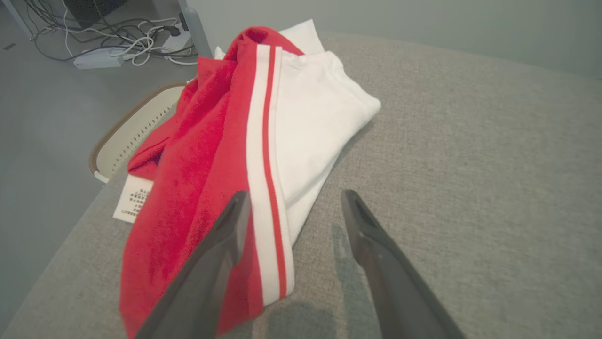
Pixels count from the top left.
Does the crumpled red-and-white cloth garment at x=301, y=108 appear deeper in the image than the surface at x=64, y=124? (yes/no) Answer: No
Find the depth of the surface at x=163, y=58. Answer: The depth is 949 mm.
How far from the surface at x=163, y=58 is the crumpled red-and-white cloth garment at x=301, y=108? Answer: That's roughly 1089 mm.
Quick check: how far is the surface at x=64, y=124 from the surface at x=466, y=80? Answer: About 1155 mm.
distance camera the surface at x=289, y=50 Answer: It's roughly 165 mm from the lens.
Okay, how far behind the surface at x=260, y=202 does the surface at x=466, y=80 sit? Answer: 95 mm, approximately.
